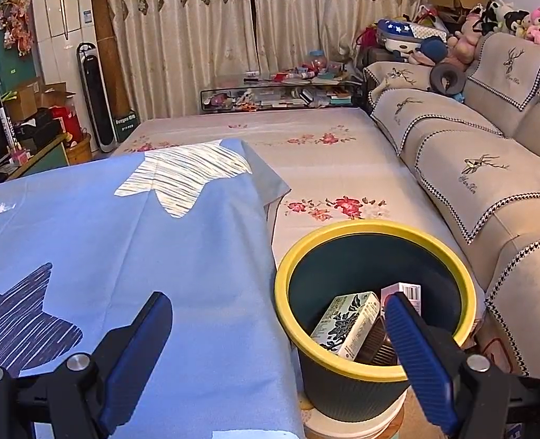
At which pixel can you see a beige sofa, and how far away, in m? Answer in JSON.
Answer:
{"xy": [518, 185], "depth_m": 0.822}

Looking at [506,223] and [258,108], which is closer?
[506,223]

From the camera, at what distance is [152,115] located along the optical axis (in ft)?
9.178

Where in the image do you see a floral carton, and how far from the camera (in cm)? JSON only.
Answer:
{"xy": [346, 323], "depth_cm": 41.4}

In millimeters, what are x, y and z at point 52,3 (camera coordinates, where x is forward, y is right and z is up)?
(1695, -1745, 1692)

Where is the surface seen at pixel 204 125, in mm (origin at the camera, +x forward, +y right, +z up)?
(2301, -489, 699)

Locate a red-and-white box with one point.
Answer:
(407, 289)

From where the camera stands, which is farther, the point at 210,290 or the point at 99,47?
the point at 99,47

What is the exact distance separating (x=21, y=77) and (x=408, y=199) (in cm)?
286.8

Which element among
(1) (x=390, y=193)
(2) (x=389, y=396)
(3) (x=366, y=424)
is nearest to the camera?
(2) (x=389, y=396)

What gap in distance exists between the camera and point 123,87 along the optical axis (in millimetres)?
2594

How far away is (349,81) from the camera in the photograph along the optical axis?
7.797 ft

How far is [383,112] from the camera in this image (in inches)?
70.23

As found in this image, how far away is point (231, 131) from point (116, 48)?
61.54 inches

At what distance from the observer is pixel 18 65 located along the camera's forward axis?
1768mm

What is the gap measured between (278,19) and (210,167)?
101.50 inches

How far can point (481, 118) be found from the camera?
1453 mm

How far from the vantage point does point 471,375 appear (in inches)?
2.50

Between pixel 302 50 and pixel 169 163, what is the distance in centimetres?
261.3

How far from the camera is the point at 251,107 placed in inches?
96.61
